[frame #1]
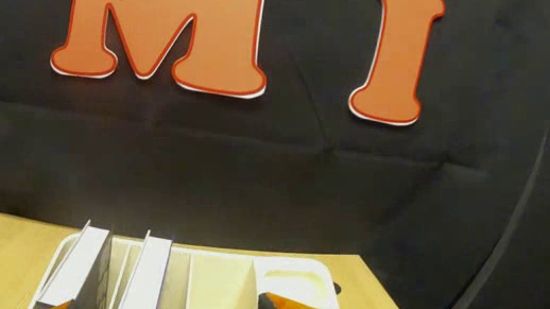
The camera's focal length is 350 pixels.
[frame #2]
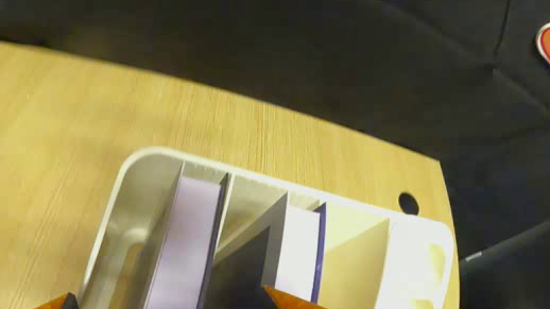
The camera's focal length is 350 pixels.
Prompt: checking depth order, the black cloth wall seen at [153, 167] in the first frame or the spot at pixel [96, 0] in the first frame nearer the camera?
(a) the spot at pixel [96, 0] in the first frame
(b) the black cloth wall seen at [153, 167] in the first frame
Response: (a)

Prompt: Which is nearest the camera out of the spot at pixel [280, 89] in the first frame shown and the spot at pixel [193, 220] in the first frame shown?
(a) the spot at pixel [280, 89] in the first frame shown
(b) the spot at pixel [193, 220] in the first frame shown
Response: (a)

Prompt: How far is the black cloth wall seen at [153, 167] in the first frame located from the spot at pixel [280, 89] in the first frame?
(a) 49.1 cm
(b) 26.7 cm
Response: (b)

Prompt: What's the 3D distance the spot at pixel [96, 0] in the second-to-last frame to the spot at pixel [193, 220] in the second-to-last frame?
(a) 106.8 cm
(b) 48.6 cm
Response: (b)

